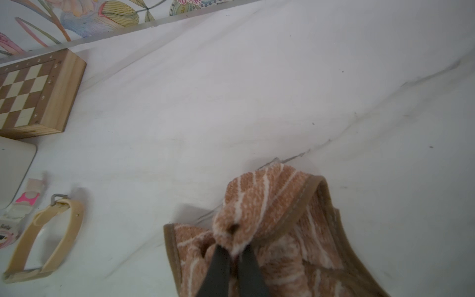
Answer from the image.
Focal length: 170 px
Input: According to the camera on the gripper, do we move up or down to point at the brown striped cloth located at (270, 205)? Tell me briefly.
Output: That's a move up.
Input: how far is the brown striped cloth located at (270, 205) off the gripper centerline, left or right? Round it. Tell me briefly.
Output: Close to 0.02m to the right.
Input: please estimate depth for the brown striped cloth located at (270, 205)
Round it. Tell me briefly.
Output: Roughly 0.09m from the viewpoint.
